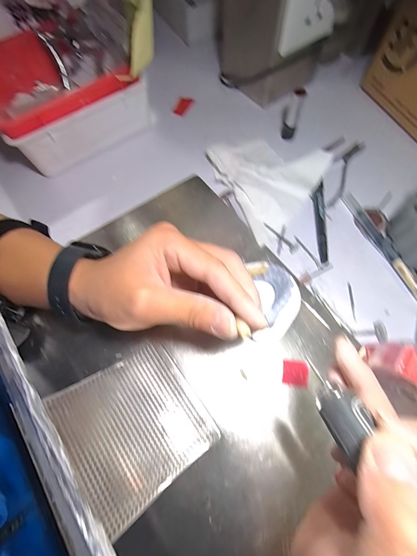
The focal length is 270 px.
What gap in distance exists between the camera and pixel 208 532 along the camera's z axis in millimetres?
198

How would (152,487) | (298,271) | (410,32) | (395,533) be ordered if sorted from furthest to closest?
1. (410,32)
2. (298,271)
3. (152,487)
4. (395,533)

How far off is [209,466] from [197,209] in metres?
0.258

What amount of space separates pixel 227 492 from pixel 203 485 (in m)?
0.019

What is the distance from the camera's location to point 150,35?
0.263m

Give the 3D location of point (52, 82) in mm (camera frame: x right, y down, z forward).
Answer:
(-211, -265, 364)

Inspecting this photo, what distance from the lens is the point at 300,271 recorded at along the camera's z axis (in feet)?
0.933

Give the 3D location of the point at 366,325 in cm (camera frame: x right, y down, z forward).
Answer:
(15.3, 4.6, 26.1)

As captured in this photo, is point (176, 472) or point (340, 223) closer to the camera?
point (176, 472)

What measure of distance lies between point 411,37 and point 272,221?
274 millimetres

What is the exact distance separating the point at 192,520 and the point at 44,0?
1.681 ft

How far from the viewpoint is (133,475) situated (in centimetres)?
18.9

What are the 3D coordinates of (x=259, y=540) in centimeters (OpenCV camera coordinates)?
(3.7, 19.0, 19.5)

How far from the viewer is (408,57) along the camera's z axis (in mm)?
326

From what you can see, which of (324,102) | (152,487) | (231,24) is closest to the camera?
(152,487)

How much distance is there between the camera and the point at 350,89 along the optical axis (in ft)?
1.416

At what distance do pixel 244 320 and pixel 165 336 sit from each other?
0.116 meters

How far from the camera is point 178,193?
12.92 inches

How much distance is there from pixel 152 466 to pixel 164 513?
0.039 metres

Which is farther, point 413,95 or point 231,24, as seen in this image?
point 231,24

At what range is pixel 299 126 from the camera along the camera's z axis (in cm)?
42.0

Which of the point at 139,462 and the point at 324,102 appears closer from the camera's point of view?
the point at 139,462

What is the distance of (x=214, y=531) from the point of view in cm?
19.8
